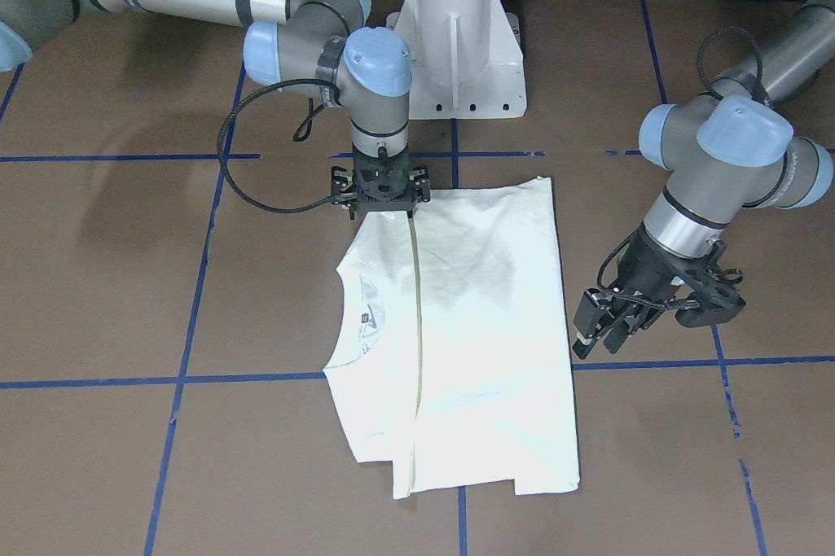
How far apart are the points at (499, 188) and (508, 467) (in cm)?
45.8
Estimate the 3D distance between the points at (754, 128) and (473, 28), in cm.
60.4
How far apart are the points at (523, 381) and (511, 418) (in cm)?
5.7
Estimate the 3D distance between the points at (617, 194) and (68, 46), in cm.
106.6
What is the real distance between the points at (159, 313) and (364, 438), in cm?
37.6
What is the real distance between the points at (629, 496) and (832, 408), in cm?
34.2
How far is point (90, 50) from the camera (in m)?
1.063
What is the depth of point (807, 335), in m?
0.881
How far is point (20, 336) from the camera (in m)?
0.822
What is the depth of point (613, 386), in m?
0.836
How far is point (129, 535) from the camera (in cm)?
72.3
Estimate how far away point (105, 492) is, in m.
0.742
